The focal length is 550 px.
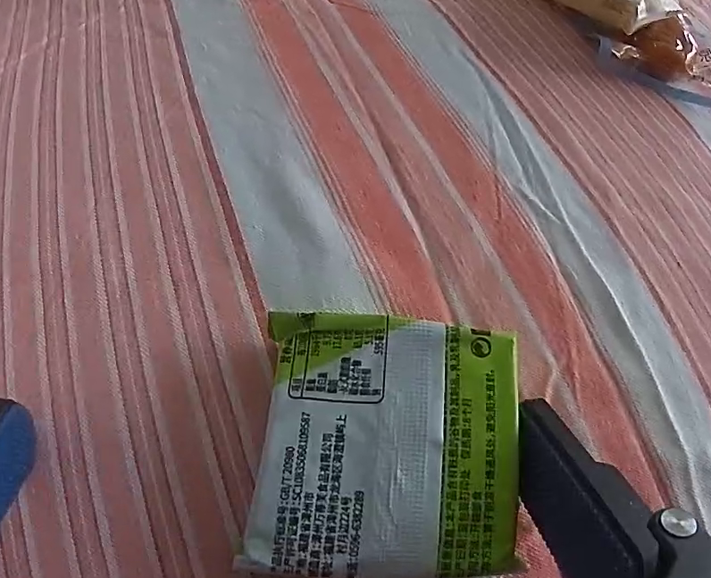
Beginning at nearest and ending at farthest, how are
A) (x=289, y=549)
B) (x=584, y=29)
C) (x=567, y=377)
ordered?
(x=289, y=549), (x=567, y=377), (x=584, y=29)

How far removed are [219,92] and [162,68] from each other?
0.085ft

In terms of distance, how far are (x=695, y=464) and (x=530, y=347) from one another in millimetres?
59

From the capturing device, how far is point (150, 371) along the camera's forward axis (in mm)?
117

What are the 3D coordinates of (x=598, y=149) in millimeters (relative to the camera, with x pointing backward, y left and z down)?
(-177, -87, -47)

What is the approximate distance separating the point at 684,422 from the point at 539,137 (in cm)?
10.3

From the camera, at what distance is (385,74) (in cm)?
18.1

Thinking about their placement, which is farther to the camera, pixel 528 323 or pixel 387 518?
pixel 528 323

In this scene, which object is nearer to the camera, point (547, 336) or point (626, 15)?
point (547, 336)

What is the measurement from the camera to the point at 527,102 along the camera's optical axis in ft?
0.605

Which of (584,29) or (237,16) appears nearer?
(237,16)

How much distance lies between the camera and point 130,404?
0.112m

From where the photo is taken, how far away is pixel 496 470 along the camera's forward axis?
103 millimetres

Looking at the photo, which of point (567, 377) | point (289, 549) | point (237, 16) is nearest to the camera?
point (289, 549)

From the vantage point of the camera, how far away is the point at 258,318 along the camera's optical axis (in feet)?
0.417

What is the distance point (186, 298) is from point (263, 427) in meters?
0.037

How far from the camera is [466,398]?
0.110 m

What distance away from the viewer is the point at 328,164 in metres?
0.155

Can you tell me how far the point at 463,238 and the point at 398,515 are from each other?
77 mm

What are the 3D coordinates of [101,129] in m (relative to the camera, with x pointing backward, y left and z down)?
(-0.153, 0.078, -0.050)

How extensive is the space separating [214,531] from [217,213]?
8.1cm

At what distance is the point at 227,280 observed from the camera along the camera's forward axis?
0.131m

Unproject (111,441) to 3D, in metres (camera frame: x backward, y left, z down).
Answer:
(-0.107, 0.051, 0.034)
